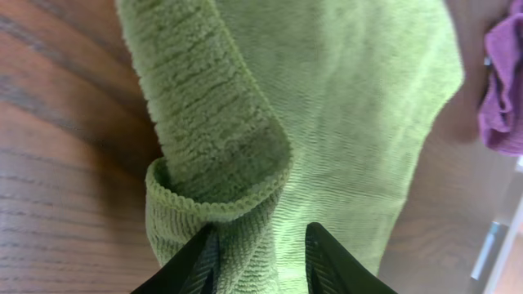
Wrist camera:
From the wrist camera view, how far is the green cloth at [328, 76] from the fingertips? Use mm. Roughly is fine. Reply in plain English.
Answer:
The green cloth is located 109 millimetres from the end effector's fingertips.
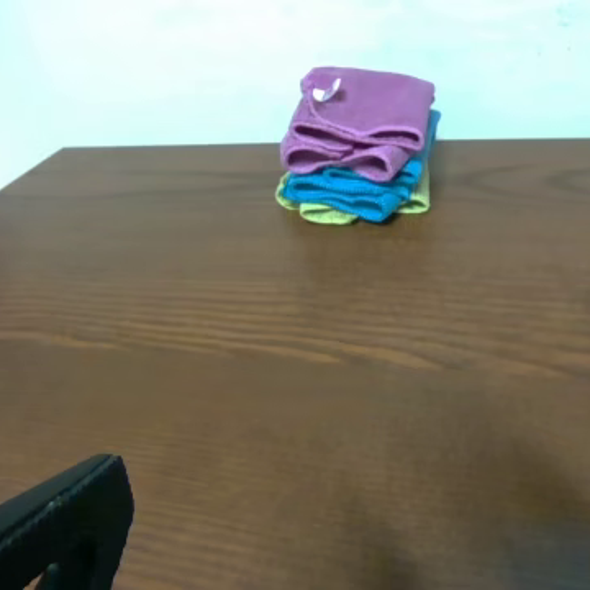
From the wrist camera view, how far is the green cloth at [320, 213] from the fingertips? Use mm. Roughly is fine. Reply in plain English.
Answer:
The green cloth at [320, 213] is located 388 millimetres from the end effector's fingertips.
